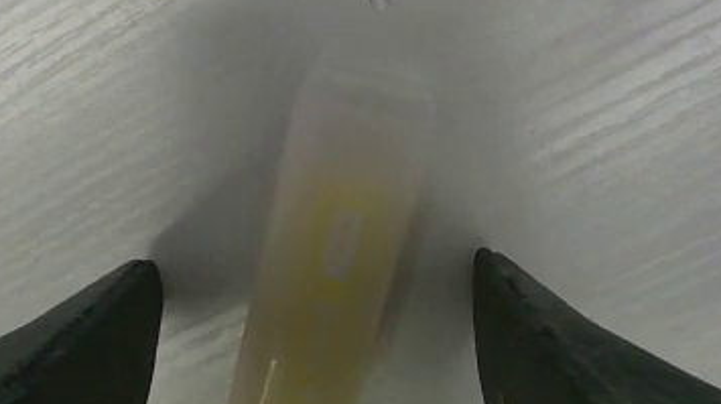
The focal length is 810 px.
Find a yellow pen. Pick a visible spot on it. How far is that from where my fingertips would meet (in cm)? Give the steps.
Where the fingertips would meet: pixel (314, 278), depth ≈ 14.9 cm
Yellow pen: pixel (354, 159), depth ≈ 13.8 cm
Ahead = object depth − fingertip depth = 13.8 − 14.9 = -1.1 cm
Right of the fingertips ≈ 0.7 cm
Down from the fingertips ≈ -2.2 cm
Straight-line distance = √(ahead² + right² + down²) = √((-1.1)² + 0.7² + (-2.2)²) = 2.6 cm
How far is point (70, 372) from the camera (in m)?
0.10
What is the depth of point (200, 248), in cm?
15.0
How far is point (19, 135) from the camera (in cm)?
14.4
